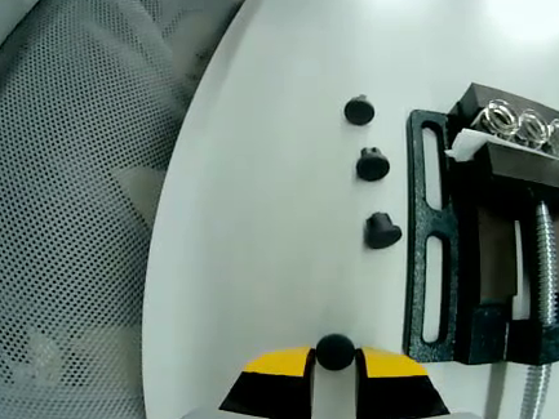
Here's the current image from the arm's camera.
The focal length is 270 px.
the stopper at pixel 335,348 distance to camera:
12 cm
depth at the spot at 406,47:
18 cm
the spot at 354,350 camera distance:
12 cm
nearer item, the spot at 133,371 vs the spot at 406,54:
The spot at 133,371
